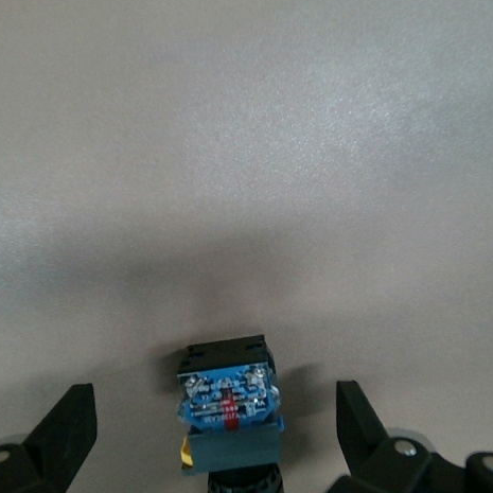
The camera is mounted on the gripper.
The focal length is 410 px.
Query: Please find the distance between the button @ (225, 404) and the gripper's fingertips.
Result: It measures 1.8 centimeters.
